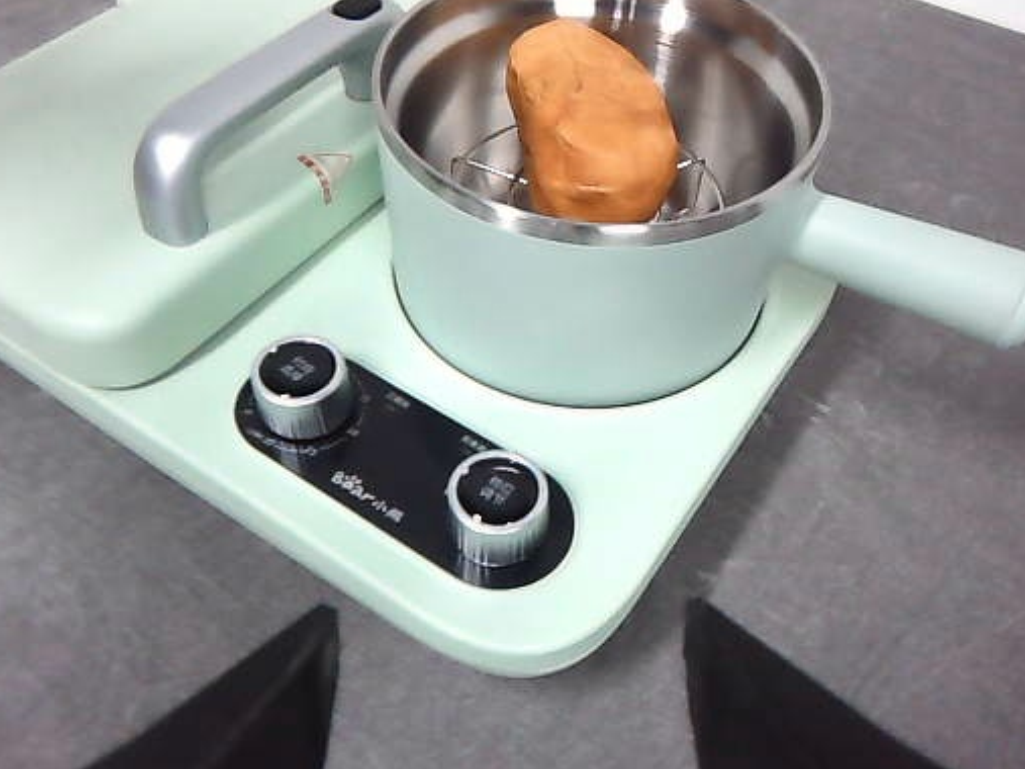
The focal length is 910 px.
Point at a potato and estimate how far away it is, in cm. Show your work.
Position in the image: (589, 118)
Edge pixels: (518, 136), (667, 105)
Size in the image = √((667 − 518)² + (136 − 105)²) = 152 px
True size ≈ 5.5 cm
Distance from the camera = focal length × true size ÷ size in the image = 910 × 5.5 ÷ 152 = 32.9 cm
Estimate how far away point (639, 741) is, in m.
0.320
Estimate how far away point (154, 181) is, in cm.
31.9
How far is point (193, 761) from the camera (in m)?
0.083
